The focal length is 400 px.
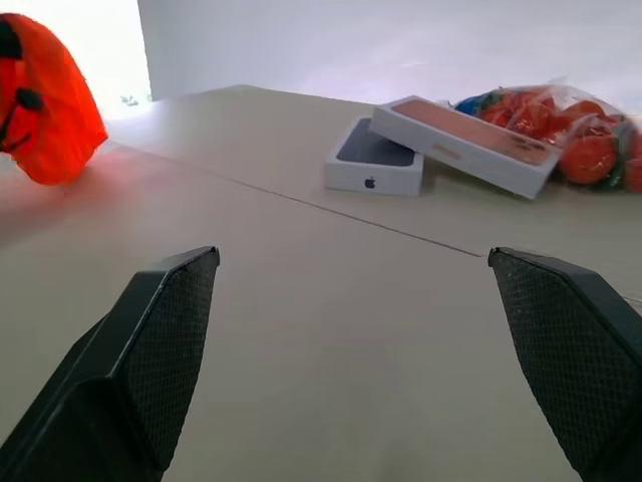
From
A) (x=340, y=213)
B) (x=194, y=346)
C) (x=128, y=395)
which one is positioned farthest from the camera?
(x=340, y=213)

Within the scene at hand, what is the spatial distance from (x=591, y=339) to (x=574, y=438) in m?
0.02

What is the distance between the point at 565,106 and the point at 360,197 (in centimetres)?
23.4

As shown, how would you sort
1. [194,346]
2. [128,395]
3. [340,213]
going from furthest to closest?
[340,213], [194,346], [128,395]

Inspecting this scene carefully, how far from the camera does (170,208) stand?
359 mm

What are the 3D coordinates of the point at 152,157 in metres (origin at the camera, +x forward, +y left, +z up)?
(0.482, 0.203, 0.099)

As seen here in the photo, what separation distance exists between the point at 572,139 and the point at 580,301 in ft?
1.24

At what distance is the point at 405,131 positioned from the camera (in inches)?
15.76

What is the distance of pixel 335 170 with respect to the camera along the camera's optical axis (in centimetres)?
38.7

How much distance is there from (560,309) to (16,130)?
1.350 ft

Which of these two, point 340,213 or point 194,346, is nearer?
point 194,346

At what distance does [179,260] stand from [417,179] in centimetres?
31.4

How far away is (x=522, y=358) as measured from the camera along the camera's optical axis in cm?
8.5

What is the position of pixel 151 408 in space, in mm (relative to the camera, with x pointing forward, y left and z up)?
(63, 27, -27)

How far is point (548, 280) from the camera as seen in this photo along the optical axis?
0.08 meters

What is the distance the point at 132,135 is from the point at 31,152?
9.06 inches

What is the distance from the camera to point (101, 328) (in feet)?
0.20

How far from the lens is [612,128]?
14.73 inches

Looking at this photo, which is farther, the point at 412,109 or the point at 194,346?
the point at 412,109

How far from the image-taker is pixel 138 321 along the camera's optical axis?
0.206 ft

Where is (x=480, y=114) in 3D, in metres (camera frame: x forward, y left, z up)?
(0.487, -0.200, 0.152)

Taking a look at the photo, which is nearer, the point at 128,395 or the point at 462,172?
the point at 128,395

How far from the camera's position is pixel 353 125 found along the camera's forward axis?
49.4 centimetres
